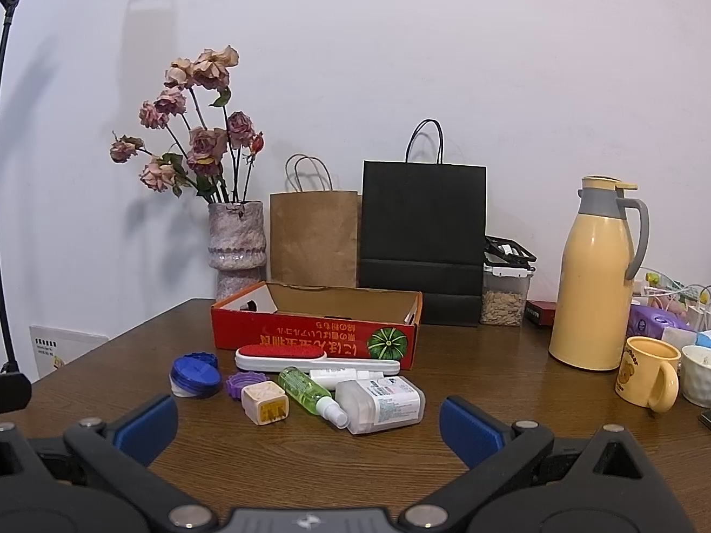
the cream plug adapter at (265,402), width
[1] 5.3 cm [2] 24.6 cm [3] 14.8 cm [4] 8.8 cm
[1] 5.3 cm
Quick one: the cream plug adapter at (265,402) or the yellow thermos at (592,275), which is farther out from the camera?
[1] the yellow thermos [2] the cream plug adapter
[1] the yellow thermos
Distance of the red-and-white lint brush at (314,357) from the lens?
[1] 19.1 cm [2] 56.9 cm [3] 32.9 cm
[2] 56.9 cm
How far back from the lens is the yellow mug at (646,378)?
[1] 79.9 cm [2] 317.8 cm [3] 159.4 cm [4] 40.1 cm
[4] 40.1 cm
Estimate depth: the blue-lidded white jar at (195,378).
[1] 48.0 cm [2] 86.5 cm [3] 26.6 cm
[1] 48.0 cm
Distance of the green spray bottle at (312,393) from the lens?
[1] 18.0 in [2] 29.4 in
[1] 18.0 in
